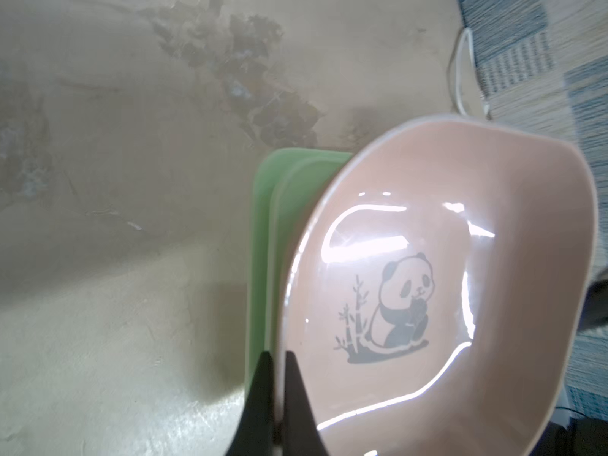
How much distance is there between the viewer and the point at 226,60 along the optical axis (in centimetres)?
21.2

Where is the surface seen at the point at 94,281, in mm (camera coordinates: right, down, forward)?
(-129, 31, 146)

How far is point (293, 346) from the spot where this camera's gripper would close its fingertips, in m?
0.015

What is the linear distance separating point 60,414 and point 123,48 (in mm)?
219

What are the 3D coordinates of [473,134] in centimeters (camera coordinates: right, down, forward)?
(6.6, -3.4, 10.6)

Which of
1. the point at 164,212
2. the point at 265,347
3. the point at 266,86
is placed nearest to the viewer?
the point at 265,347

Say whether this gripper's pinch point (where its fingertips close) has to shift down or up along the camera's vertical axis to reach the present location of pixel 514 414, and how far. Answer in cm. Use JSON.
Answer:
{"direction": "down", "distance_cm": 4.0}

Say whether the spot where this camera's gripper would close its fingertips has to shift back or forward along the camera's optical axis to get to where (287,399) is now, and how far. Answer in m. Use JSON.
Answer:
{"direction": "back", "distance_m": 0.024}

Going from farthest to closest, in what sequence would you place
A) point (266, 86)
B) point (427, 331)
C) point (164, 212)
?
point (266, 86)
point (164, 212)
point (427, 331)

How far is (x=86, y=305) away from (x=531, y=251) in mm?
245

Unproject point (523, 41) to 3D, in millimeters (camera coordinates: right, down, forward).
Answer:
(418, -336, 525)

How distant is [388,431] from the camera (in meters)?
0.145

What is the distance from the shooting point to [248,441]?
0.061 meters

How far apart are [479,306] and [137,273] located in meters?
0.207

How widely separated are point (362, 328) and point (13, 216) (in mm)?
197

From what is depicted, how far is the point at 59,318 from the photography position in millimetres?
135

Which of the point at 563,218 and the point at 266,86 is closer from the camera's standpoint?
the point at 563,218

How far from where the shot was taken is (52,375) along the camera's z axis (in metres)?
0.132

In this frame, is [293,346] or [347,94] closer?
[293,346]

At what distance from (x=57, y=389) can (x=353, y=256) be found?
176mm

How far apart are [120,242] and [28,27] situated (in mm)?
133

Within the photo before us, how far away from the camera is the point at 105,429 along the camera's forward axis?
0.144 metres

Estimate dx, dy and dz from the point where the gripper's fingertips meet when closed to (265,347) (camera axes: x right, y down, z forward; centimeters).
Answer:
(-0.6, -0.5, 0.1)

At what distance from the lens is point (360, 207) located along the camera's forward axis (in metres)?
0.119

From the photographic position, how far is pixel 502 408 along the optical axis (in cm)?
14.6

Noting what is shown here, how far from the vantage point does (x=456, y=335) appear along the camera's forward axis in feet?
0.513

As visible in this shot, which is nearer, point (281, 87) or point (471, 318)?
point (471, 318)
